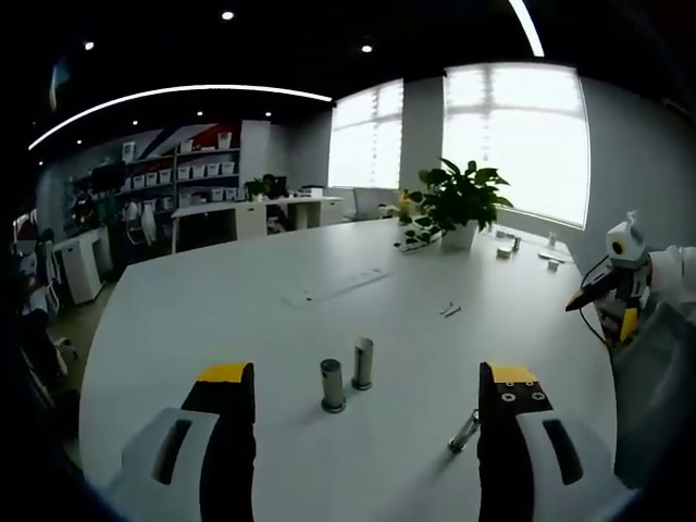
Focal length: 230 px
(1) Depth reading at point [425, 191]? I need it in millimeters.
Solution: 2704 mm
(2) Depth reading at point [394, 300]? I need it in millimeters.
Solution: 450 mm
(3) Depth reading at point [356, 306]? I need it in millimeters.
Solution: 426 mm
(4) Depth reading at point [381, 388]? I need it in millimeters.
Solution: 242 mm
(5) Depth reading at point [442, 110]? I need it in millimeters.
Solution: 2215 mm
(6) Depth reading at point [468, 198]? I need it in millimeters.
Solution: 770 mm
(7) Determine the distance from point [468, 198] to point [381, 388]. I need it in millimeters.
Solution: 756 mm
